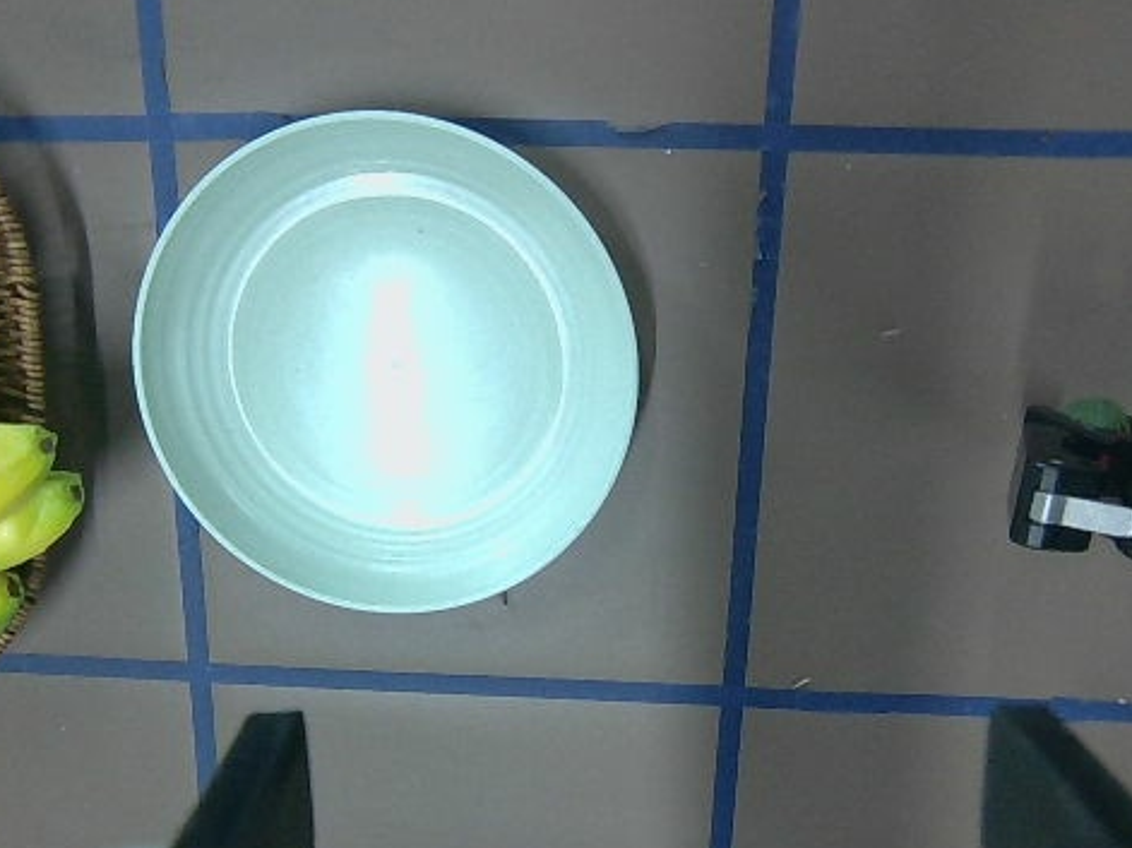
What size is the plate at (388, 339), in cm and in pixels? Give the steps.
Real span ≈ 19.5 cm
Edges: (133, 361), (635, 361)
Span in pixels = 635 − 133 = 502 px
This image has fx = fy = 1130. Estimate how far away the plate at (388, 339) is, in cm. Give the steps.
Distance from the camera = focal length × real span ÷ span in pixels = 1130 × 19.5 ÷ 502 = 43.9 cm
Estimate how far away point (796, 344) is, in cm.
45.0
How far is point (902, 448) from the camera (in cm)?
46.0
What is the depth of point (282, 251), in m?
0.44
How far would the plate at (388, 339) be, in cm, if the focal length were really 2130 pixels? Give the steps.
Distance from the camera = focal length × real span ÷ span in pixels = 2130 × 19.5 ÷ 502 = 82.7 cm
